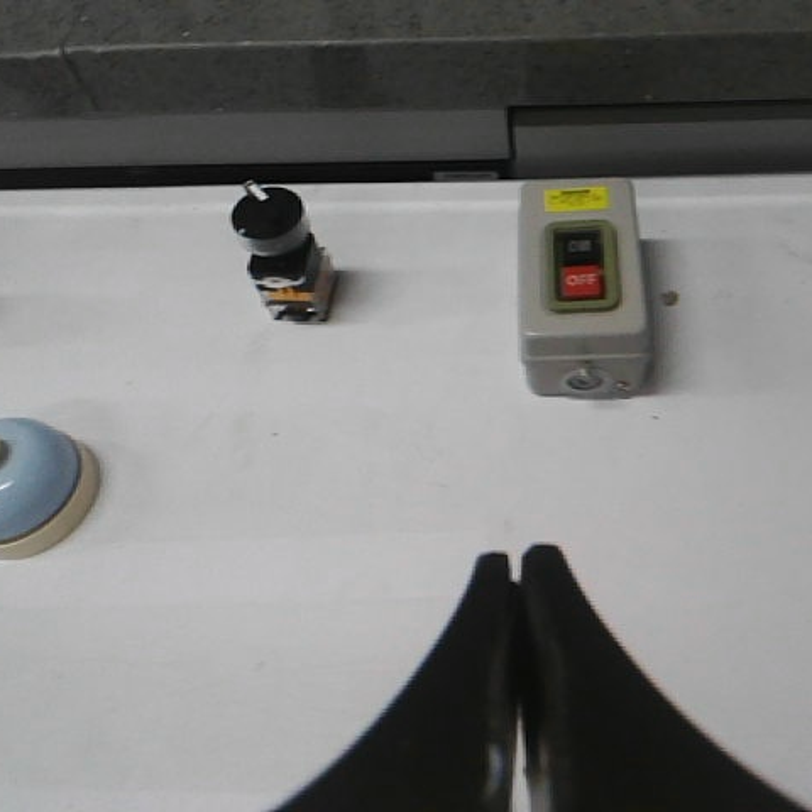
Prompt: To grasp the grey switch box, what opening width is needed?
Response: About 0.056 m

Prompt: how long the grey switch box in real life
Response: About 0.107 m

